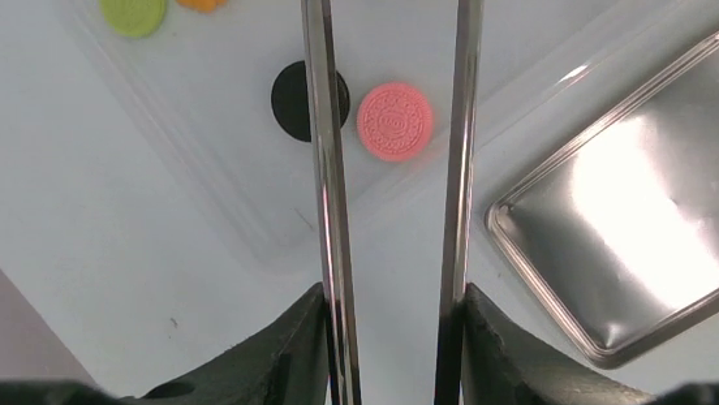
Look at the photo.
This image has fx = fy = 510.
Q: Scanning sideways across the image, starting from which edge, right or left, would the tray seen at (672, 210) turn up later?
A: left
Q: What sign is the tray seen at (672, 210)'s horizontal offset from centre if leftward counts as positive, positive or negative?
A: negative
